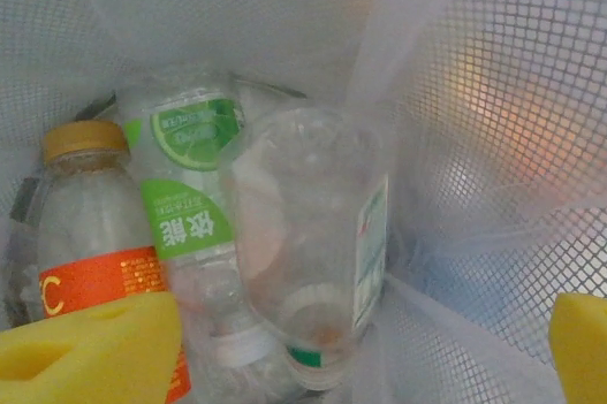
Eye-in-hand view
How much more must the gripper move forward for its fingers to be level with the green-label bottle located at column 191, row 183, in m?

About 0.125 meters.

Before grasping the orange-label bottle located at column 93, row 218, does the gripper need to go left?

yes

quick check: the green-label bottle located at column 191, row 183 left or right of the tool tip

Left.

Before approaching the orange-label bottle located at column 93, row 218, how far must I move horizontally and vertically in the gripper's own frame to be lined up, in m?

Move the gripper 0.131 meters left and 0.052 meters down.

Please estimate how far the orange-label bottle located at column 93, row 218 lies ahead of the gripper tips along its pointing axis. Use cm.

Around 11.1 centimeters forward.

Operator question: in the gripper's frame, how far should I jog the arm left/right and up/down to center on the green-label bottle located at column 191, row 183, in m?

Aligning the claw with the green-label bottle located at column 191, row 183 in the gripper frame takes 0.086 meters left and 0.041 meters down.

